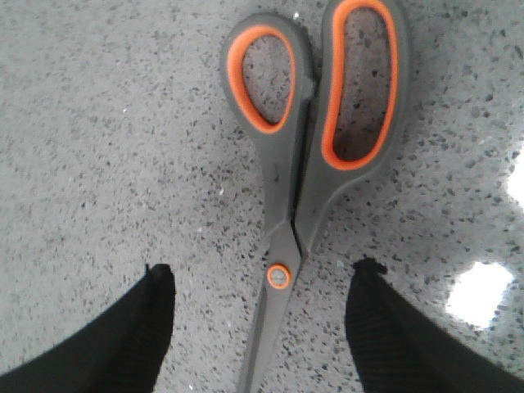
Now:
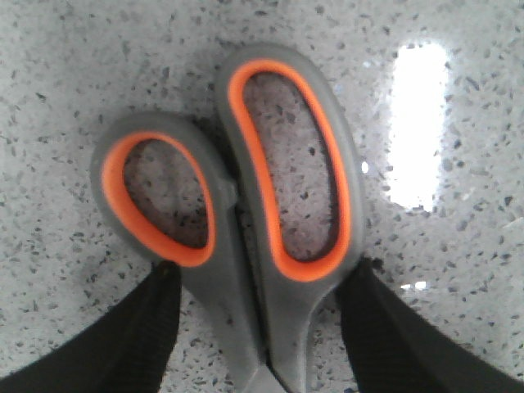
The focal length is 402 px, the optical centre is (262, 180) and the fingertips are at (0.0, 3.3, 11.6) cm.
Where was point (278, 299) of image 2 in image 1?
[314, 175]
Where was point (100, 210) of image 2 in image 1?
[215, 73]
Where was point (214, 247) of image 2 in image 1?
[283, 124]
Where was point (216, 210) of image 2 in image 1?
[294, 97]
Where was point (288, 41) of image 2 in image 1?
out of view
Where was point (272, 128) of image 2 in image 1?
[351, 47]
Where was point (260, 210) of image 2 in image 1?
[325, 107]
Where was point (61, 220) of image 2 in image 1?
[188, 76]
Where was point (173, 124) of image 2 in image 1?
[285, 26]
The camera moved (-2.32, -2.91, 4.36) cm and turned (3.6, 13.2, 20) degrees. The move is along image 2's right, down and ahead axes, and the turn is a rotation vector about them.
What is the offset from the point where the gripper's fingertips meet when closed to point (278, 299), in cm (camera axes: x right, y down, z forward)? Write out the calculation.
Same point in image 1: (314, 175)
Lens distortion: small
With the camera's turn undone = (314, 175) rotated by (-3.6, -13.2, -20) degrees = (222, 198)
Parallax in y = 198 − 299 = -101 px
Pixels from centre = 198 − 180 = 18 px
Depth = (focal length × move down − pixels from centre × move ahead) / parallax = (402 × (-2.91) − 18 × 4.36) / (-101) = (-1169.82 − 78.48) / (-101) = -1248.3 / (-101) = 12.4 cm
Right of the camera = (x − centre x) × depth / focal length = (278 − 262) × 12.4 / 402 = 0.5 cm
Down from the camera = (y − centre y) × depth / focal length = (299 − 180) × 12.4 / 402 = 3.7 cm
Offset = (right, down, depth) − fingertips = (0.5, 3.7, 12.4) − (0.0, 3.3, 11.6) = (0.5, 0.4, 0.8) cm
Between the fingers? maybe
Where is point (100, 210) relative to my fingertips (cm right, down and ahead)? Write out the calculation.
Same point in image 1: (215, 73)
Lens distortion: small
With the camera's turn undone = (215, 73) rotated by (-3.6, -13.2, -20) degrees = (88, 133)
Parallax in y = 133 − 210 = -77 px
Pixels from centre = 133 − 180 = -47 px
Depth = (focal length × move down − pixels from centre × move ahead) / parallax = (402 × (-2.91) − (-47) × 4.36) / (-77) = (-1169.82 − (-204.92)) / (-77) = -964.9 / (-77) = 12.5 cm
Right of the camera = (x − centre x) × depth / focal length = (100 − 262) × 12.5 / 402 = -5.0 cm
Down from the camera = (y − centre y) × depth / focal length = (210 − 180) × 12.5 / 402 = 0.9 cm
Offset = (right, down, depth) − fingertips = (-5.0, 0.9, 12.5) − (0.0, 3.3, 11.6) = (-5.0, -2.4, 0.9) cm
Between the fingers? no
